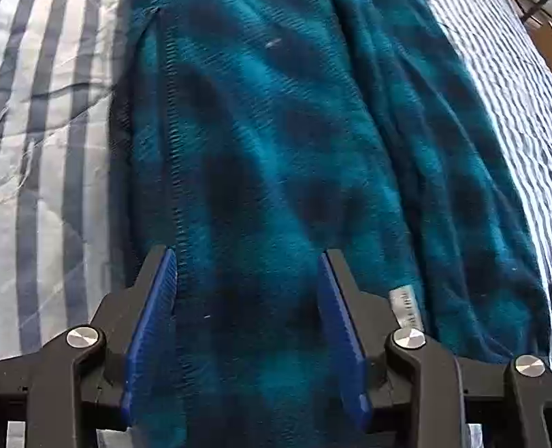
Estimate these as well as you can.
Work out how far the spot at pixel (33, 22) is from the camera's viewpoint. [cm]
~19.2 cm
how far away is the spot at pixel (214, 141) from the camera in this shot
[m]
~0.189 m
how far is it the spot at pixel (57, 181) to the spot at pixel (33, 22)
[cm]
~10.4 cm
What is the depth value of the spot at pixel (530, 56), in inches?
~21.1 in
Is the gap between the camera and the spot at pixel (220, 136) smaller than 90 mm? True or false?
False
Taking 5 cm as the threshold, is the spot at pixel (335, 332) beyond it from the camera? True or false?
True
